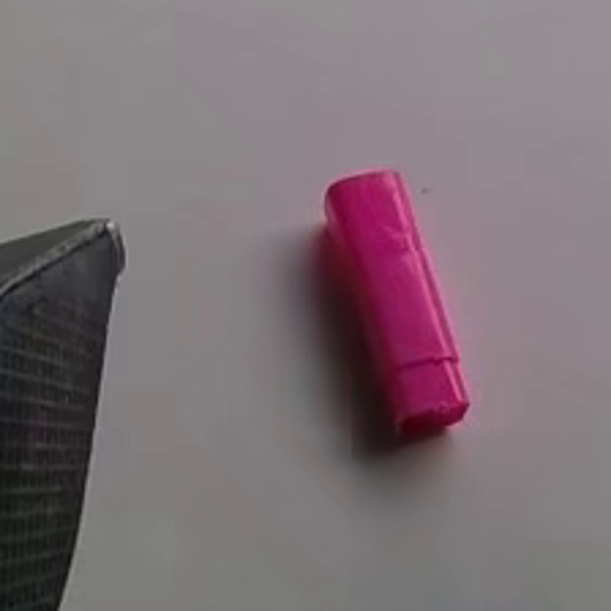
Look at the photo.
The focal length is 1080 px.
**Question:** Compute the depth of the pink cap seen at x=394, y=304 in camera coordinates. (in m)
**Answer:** 0.140

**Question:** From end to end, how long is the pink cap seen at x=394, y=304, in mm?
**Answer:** 36

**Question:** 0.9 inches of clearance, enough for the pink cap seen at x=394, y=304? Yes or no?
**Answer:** Yes

